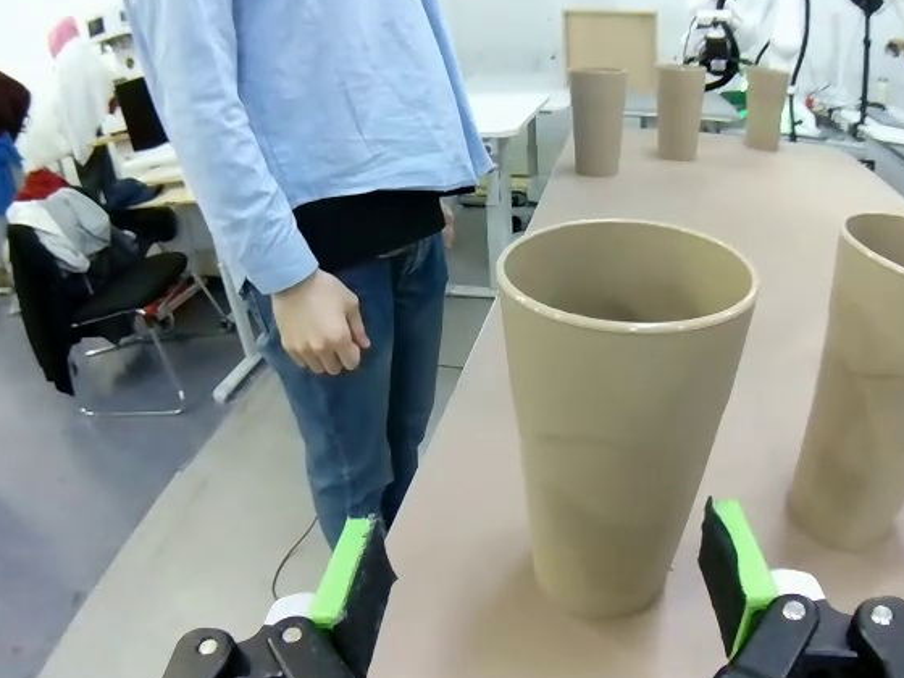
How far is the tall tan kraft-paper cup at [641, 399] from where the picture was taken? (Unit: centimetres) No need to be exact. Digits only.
17

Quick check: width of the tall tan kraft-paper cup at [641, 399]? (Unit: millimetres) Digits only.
70

